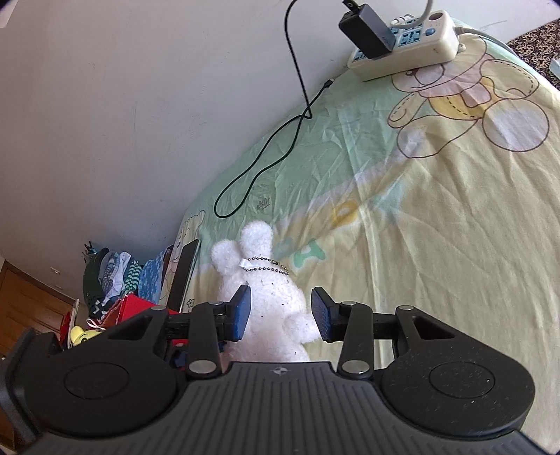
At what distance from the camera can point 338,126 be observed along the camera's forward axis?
32.9cm

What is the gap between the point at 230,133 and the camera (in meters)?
0.519

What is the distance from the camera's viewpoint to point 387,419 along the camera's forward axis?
0.038 meters

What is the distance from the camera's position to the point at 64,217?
808 mm

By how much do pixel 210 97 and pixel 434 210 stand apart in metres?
0.445

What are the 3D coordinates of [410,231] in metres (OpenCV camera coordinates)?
(0.100, 0.003, 0.186)

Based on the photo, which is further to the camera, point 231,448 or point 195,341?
point 195,341

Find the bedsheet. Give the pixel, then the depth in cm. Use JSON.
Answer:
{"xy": [438, 228], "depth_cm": 16.8}

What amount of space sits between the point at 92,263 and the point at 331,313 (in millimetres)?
987

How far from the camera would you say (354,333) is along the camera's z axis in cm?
7.3

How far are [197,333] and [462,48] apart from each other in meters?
0.365

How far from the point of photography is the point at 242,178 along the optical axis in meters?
0.492

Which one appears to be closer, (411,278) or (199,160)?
(411,278)

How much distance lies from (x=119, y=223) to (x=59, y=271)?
1.200 metres

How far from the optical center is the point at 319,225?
0.270 metres

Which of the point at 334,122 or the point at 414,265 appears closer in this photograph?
the point at 414,265

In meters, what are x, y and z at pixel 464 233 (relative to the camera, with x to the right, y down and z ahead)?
(0.126, 0.004, 0.149)

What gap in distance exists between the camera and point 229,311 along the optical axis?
0.102m
